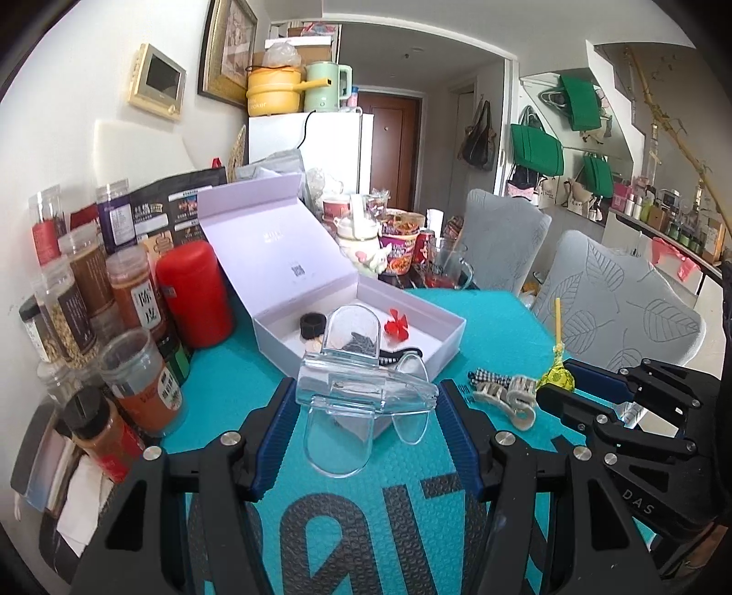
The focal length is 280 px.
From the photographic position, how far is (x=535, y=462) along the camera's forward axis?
0.198 ft

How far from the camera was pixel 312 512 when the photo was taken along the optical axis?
209 millimetres

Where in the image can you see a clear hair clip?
(361,389)

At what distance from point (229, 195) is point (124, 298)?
0.27 meters

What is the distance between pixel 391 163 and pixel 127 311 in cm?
401.4

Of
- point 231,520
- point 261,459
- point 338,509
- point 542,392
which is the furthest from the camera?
point 338,509

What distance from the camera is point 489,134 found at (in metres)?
1.77

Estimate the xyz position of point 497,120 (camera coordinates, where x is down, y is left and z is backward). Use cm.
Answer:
(-143.9, -100.7, -159.8)

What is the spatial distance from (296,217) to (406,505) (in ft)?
1.65

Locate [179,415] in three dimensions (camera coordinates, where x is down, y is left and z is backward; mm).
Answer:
(128, 224, -270)

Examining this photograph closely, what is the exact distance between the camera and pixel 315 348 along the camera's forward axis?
0.39 metres

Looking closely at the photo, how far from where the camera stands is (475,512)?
0.678ft

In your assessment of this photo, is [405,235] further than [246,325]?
Yes

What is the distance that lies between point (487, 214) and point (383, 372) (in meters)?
1.02

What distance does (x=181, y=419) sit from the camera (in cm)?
27.4

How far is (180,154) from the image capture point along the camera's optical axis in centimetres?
52.2

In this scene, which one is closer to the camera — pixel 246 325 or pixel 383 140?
pixel 246 325

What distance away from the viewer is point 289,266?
0.45 metres
